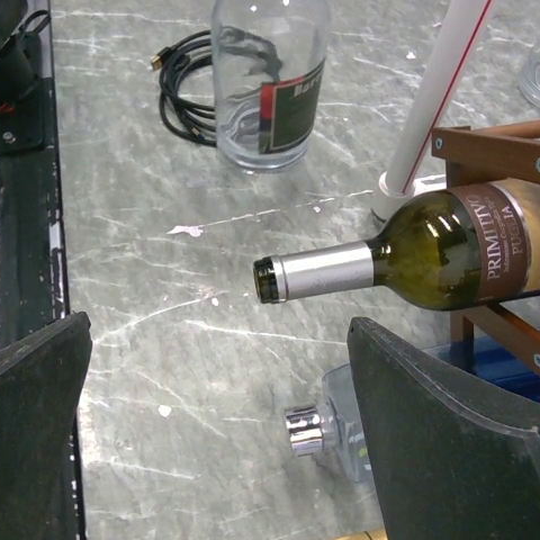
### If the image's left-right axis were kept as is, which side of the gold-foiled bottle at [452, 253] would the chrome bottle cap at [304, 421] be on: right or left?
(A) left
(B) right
A

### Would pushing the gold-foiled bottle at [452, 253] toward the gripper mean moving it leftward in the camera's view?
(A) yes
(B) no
A

